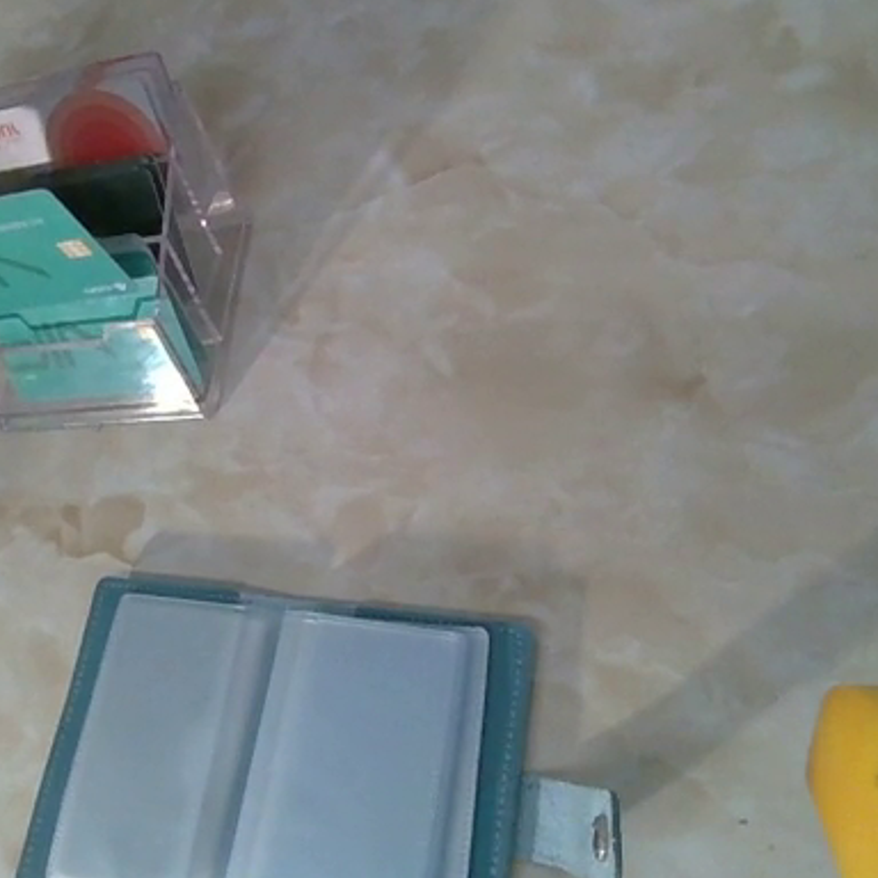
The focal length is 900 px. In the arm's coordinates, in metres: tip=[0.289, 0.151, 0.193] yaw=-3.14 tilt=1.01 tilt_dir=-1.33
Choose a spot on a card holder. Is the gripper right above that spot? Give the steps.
Card holder: pixel (275, 751)
Spot straight below the gripper: (589, 823)
Gap right in the image ~ -0.096 m
Gap up in the image ~ 0.025 m
Image right, in the arm's axes = (cos(yaw), sin(yaw)) = (cos(-3.14), sin(-3.14)) = (-1.000, -0.002)
Image up, in the arm's axes = (-sin(yaw), cos(yaw)) = (0.002, -1.000)
Move = gap right * image right + gap up * image up = -0.096 * (-1.000, -0.002) + 0.025 * (0.002, -1.000) = (0.096, -0.025) m
Goal = tip + move = (0.289, 0.151) + (0.096, -0.025) = (0.385, 0.126) m
Distance to move = sqrt(0.096**2 + (-0.025)**2) = 0.099 m
Lined up (within 0.02 m)? 0.099 >= 0.02, so no
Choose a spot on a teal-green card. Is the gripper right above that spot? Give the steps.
Teal-green card: pixel (51, 248)
Spot straight below the gripper: (589, 823)
Gap right in the image ~ -0.152 m
Gap up in the image ~ 0.180 m
Image right, in the arm's axes = (cos(yaw), sin(yaw)) = (cos(-3.14), sin(-3.14)) = (-1.000, -0.002)
Image up, in the arm's axes = (-sin(yaw), cos(yaw)) = (0.002, -1.000)
Move = gap right * image right + gap up * image up = -0.152 * (-1.000, -0.002) + 0.180 * (0.002, -1.000) = (0.152, -0.180) m
Goal = tip + move = (0.289, 0.151) + (0.152, -0.180) = (0.441, -0.029) m
Distance to move = sqrt(0.152**2 + (-0.180)**2) = 0.236 m
Lined up (within 0.02 m)? 0.236 >= 0.02, so no
